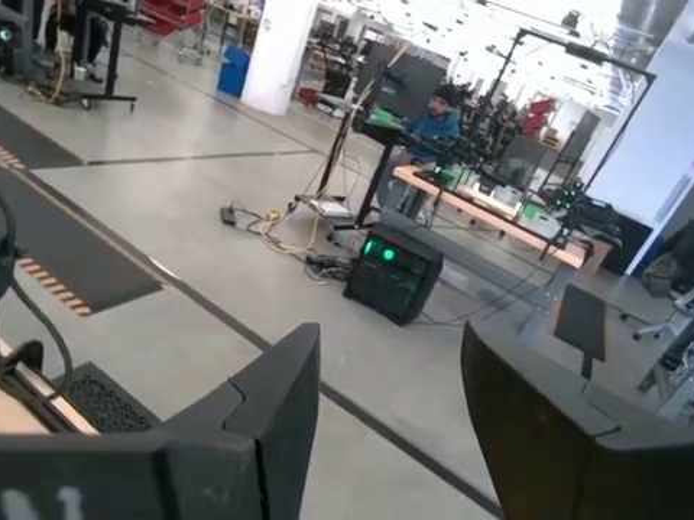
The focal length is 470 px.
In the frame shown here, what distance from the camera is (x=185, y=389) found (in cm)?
200.1

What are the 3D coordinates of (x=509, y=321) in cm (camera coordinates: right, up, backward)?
(126.1, -47.7, -359.5)

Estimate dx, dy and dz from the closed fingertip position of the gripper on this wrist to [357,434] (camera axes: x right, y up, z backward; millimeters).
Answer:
(39, -778, -2009)

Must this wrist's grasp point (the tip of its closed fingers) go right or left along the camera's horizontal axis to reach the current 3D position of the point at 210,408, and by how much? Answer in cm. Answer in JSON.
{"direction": "left", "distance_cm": 3.0}

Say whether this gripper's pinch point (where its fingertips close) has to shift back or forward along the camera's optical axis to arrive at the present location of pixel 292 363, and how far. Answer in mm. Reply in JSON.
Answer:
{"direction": "back", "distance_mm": 27}

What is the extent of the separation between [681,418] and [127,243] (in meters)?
3.81

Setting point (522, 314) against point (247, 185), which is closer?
point (522, 314)

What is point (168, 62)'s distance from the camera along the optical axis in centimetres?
733.4

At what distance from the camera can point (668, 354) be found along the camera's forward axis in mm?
3453

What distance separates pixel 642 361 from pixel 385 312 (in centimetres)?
255.4

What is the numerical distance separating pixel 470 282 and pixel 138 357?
2583mm

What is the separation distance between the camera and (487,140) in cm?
339.6

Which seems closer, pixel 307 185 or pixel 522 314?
pixel 522 314

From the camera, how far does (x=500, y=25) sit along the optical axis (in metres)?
5.04

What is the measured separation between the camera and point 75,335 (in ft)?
6.74

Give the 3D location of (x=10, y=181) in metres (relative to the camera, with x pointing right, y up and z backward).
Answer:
(-2.236, 0.523, -3.066)

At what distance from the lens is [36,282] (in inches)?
90.16

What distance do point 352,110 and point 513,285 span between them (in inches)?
72.09

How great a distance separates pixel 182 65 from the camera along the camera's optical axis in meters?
7.38

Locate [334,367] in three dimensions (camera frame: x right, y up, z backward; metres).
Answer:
(-0.065, -0.577, -2.489)

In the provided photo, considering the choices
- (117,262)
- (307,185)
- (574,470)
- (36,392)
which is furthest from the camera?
(307,185)

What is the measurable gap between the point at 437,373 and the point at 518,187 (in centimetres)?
142.2

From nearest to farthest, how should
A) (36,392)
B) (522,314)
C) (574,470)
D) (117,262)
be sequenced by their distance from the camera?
(574,470) < (36,392) < (117,262) < (522,314)

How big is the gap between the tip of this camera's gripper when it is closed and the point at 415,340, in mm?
3006

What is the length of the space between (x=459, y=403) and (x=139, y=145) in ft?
12.37

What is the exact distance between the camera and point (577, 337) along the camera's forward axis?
13.057ft

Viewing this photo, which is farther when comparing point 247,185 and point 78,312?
point 247,185
